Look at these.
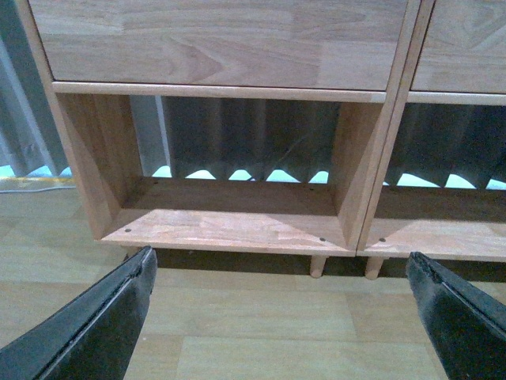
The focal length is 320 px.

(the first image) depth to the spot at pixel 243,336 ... 64.4 centimetres
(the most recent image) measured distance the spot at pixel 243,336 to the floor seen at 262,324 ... 4.7 centimetres
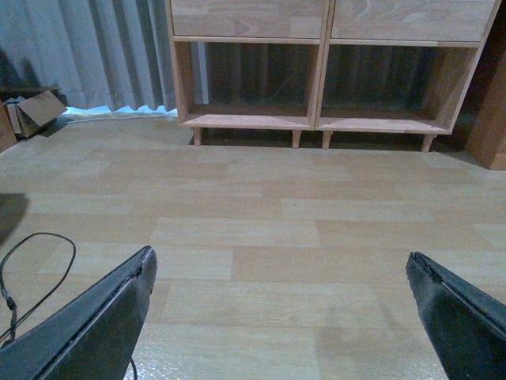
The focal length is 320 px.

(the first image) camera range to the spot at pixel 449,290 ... 8.2 centimetres
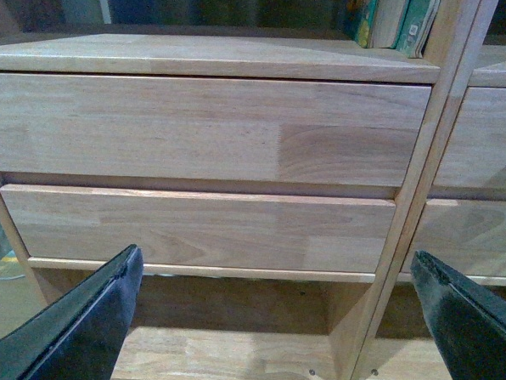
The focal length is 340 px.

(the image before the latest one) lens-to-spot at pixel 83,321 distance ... 6.7 centimetres
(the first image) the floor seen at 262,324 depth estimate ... 66.8 centimetres
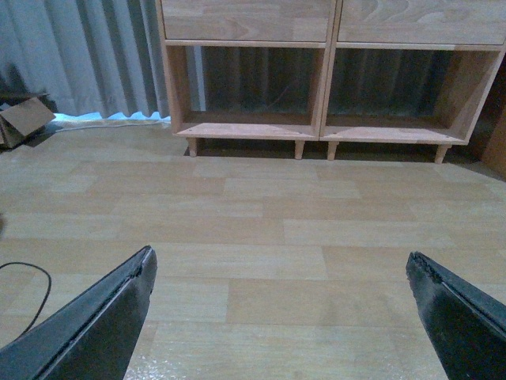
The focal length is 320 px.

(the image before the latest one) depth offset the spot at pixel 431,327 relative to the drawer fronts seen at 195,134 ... -31.6 centimetres
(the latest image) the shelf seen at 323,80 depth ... 120.1 centimetres
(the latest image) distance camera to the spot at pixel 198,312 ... 69.0 centimetres
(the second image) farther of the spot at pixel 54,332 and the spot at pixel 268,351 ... The spot at pixel 268,351
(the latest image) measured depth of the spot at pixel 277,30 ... 110.6 centimetres
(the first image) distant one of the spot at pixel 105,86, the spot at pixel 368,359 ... The spot at pixel 368,359
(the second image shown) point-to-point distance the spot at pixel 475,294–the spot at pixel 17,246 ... 103.5 centimetres
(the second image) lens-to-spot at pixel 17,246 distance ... 84.1 centimetres
